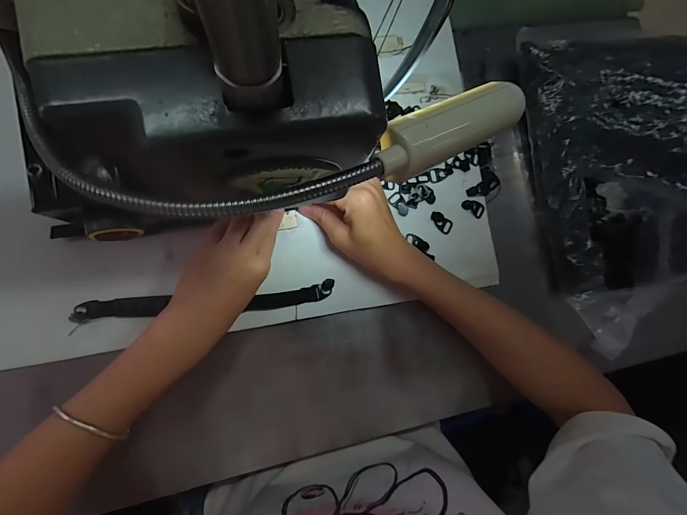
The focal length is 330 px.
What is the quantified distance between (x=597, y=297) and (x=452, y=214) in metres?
0.177

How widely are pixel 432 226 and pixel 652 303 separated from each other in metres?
0.246

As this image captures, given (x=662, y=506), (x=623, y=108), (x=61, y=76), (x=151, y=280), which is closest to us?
(x=61, y=76)

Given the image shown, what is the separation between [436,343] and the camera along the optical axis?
36.0cm

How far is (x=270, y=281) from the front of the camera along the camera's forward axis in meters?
0.320

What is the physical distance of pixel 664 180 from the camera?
363 millimetres

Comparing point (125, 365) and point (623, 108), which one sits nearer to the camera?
point (125, 365)

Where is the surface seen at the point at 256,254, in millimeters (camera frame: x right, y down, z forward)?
(-73, -2, 280)

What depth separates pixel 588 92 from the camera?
1.147ft

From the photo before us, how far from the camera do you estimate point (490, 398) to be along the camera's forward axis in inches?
15.91

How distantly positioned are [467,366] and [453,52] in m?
0.360

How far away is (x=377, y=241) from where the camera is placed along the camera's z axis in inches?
11.68

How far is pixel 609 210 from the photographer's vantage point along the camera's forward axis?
38.1cm

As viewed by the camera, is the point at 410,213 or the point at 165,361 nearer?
the point at 165,361

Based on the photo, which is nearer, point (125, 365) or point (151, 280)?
point (125, 365)

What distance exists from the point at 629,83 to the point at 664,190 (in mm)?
120

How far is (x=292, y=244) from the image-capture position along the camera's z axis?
33.3cm

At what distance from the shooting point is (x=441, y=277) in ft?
1.051

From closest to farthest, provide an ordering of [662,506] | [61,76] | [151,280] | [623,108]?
[61,76] < [662,506] < [151,280] < [623,108]

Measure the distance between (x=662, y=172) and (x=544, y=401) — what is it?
282mm

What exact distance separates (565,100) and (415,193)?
184 mm

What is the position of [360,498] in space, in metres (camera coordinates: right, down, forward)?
(0.016, 0.228, 0.315)

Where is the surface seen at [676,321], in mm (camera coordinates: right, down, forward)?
(392, 76, 394)
